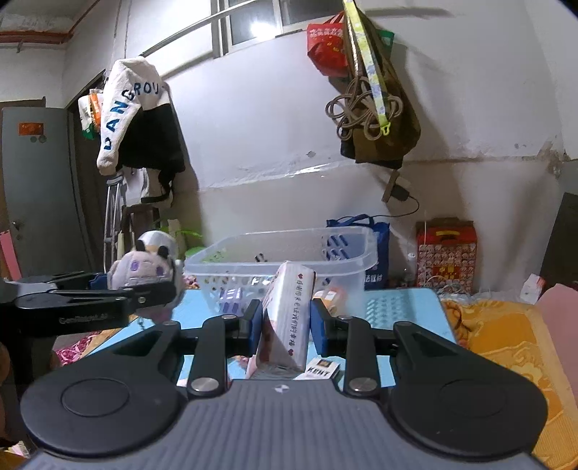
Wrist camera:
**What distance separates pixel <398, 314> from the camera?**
About 400 millimetres

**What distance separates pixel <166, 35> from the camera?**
About 1152 millimetres

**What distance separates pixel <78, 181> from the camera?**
About 1993 millimetres

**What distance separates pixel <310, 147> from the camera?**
About 1102 millimetres

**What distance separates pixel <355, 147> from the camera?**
About 835 millimetres

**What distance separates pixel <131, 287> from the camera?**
About 178 millimetres

